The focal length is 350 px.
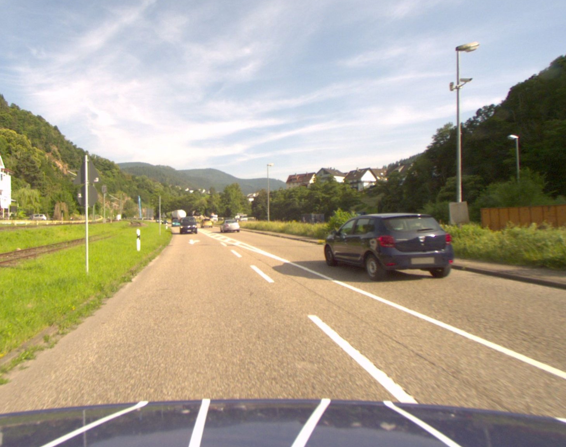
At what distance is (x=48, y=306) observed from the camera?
575 cm

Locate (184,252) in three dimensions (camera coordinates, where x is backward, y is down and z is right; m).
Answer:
(-17.27, 1.49, -5.12)

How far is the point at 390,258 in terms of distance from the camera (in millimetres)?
7813

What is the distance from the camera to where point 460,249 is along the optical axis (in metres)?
6.97

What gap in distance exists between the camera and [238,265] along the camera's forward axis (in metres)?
12.5

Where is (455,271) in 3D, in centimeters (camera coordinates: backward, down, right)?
(-698, 83, 284)

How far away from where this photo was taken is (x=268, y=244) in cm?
2216

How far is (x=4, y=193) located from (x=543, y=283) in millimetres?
65499

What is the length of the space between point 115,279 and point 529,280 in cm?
941

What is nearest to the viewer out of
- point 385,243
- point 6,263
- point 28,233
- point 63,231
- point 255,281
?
point 385,243

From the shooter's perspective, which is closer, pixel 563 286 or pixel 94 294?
pixel 94 294

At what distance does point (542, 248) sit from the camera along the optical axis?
33.9 feet

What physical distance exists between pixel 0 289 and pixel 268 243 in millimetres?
16928

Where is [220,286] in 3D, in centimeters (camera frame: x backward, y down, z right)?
(-867, 156, -165)

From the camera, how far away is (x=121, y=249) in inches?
671

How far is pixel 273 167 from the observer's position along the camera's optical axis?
45.6 m

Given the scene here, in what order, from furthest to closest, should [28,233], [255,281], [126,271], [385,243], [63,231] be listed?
1. [63,231]
2. [28,233]
3. [126,271]
4. [255,281]
5. [385,243]

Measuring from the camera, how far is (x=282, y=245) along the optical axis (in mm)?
20613

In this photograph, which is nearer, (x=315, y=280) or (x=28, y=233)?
(x=315, y=280)

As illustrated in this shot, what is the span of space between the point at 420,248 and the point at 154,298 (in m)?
5.36

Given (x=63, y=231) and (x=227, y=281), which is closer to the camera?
(x=227, y=281)

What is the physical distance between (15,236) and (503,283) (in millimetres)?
23278

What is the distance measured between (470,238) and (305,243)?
48.9 ft
